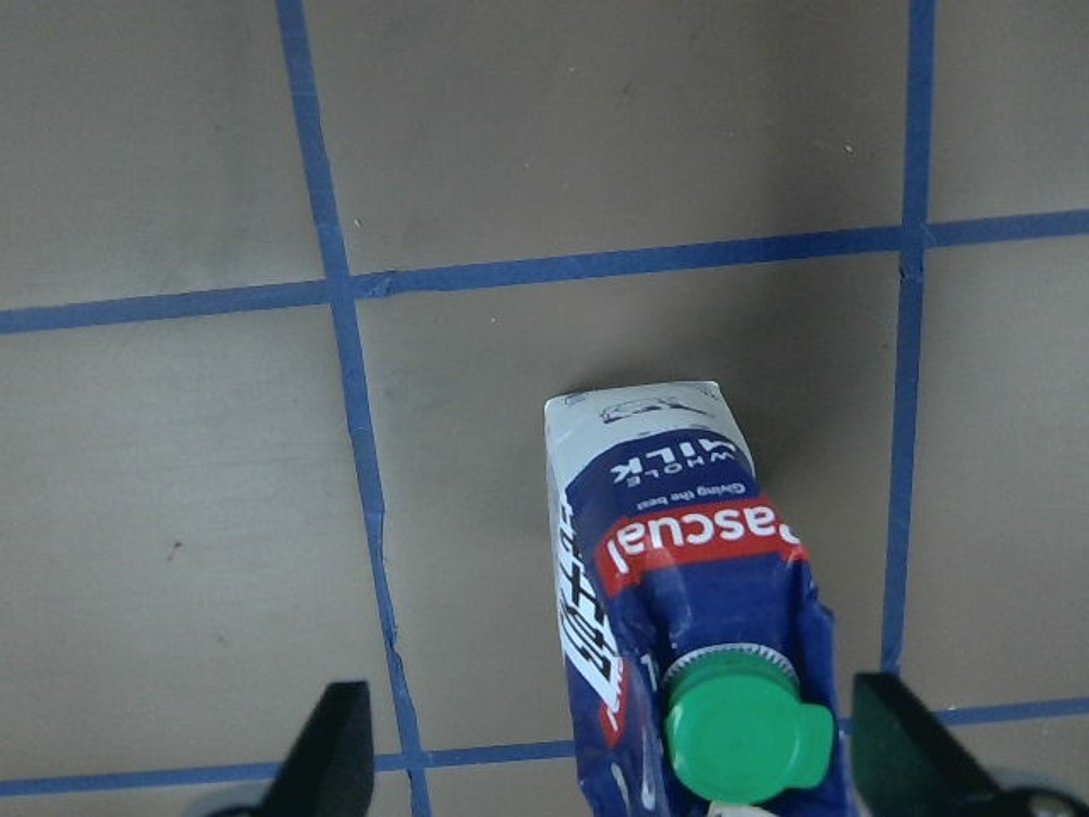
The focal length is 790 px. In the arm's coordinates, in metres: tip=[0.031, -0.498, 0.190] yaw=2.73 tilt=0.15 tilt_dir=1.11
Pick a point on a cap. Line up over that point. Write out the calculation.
Cap: pixel (744, 731)
Where the gripper would land: (603, 657)
Gap right in the image ≈ 0.029 m
Gap up in the image ≈ -0.010 m
Image right, in the arm's axes = (cos(yaw), sin(yaw)) = (cos(2.73), sin(2.73)) = (-0.916, 0.400)
Image up, in the arm's axes = (-sin(yaw), cos(yaw)) = (-0.400, -0.916)
Move = gap right × image right + gap up × image up = 0.029 × (-0.916, 0.400) + (-0.010) × (-0.400, -0.916) = (-0.023, 0.021) m
New position = tip + move = (0.031, -0.498) + (-0.023, 0.021) = (0.008, -0.477) m
Length of the move = √((-0.023)² + 0.021²) = 0.031 m
Already lined up (within 0.02 m)? 0.031 ≥ 0.02, so no
